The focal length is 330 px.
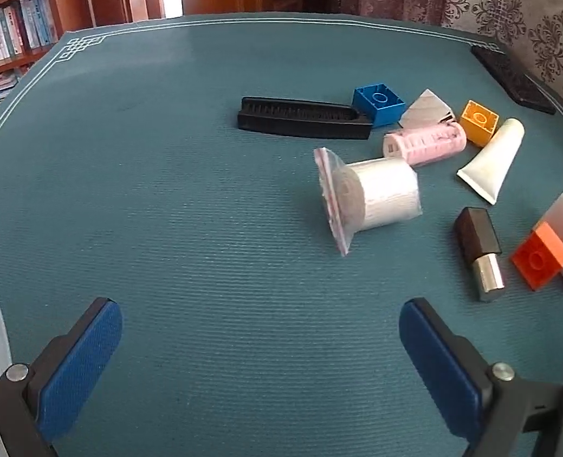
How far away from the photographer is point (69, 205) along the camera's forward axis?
0.198 metres

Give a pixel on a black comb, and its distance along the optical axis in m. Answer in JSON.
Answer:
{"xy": [299, 119], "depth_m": 0.234}

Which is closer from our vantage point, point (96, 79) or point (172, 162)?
point (172, 162)

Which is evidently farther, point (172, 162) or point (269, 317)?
point (172, 162)

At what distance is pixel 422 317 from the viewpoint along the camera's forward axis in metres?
0.095

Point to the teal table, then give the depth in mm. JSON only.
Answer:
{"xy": [169, 182], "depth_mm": 214}

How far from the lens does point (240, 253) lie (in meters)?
0.185

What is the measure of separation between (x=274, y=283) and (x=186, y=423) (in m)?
0.085

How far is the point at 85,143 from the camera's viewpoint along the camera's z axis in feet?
0.783

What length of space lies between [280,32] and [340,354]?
0.388m

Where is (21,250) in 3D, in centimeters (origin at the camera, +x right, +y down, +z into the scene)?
(-17.4, 1.8, 17.4)

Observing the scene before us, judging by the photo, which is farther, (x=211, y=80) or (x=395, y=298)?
(x=211, y=80)

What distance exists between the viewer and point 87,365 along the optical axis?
0.257ft

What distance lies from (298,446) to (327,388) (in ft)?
0.102

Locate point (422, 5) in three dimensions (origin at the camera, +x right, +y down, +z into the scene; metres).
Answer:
(0.267, -0.400, 0.467)

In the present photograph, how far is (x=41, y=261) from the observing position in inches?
6.71

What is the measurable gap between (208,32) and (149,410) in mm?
424

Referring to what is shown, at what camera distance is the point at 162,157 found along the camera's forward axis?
0.229 m

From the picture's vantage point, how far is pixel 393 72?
1.068ft
